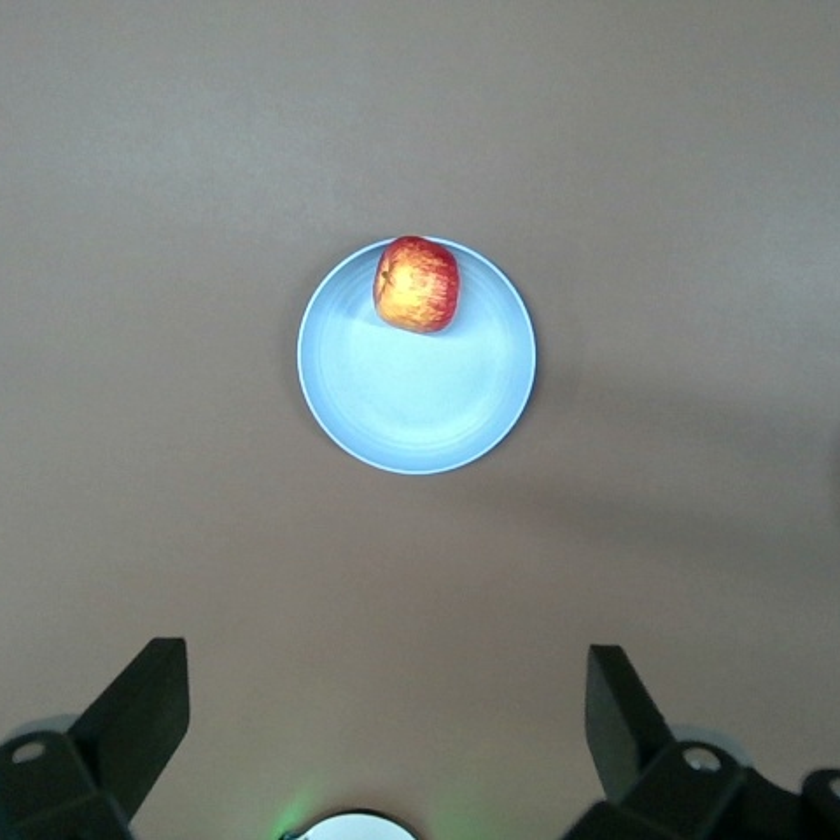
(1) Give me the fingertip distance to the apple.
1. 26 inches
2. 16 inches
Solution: 2.
